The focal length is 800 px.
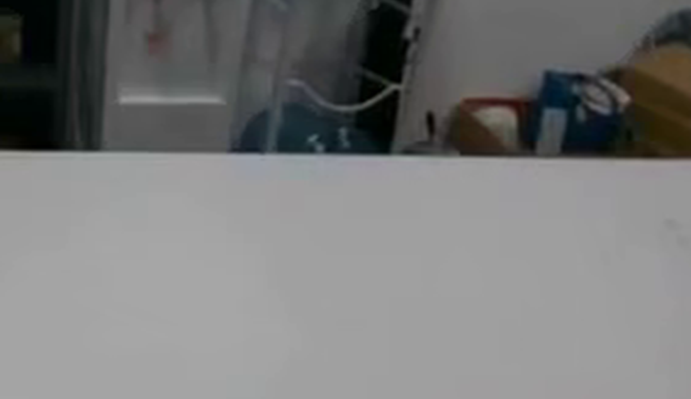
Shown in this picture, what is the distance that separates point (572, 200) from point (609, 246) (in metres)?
0.075

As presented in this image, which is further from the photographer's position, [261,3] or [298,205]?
[261,3]

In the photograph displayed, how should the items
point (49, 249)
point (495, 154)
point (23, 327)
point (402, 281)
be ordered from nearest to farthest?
point (23, 327), point (49, 249), point (402, 281), point (495, 154)

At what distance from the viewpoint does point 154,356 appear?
0.394 metres

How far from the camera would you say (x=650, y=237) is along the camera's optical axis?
66.0cm

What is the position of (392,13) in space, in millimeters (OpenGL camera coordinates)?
(105, 451, -2072)

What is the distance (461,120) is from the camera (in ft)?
7.979

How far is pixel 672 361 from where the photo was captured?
19.73 inches

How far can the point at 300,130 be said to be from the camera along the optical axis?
1.960 metres

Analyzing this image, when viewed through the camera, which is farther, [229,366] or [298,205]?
[298,205]

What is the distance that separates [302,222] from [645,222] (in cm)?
29.3

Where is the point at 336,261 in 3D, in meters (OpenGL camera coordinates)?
(-0.007, -0.041, -0.526)

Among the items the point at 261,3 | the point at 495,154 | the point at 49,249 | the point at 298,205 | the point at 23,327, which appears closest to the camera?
the point at 23,327

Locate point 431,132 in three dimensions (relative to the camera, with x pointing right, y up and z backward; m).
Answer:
(0.223, 0.176, -2.285)

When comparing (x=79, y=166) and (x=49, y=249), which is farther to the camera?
(x=79, y=166)

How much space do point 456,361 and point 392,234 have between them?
143 millimetres

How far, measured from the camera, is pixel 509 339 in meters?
0.484

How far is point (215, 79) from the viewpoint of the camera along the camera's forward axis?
1.728 m

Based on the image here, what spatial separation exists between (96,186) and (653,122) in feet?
6.857

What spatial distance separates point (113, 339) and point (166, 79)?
4.430ft

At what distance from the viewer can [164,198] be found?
55.4 centimetres

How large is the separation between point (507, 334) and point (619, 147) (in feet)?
6.647

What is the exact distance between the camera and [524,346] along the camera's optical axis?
482 millimetres
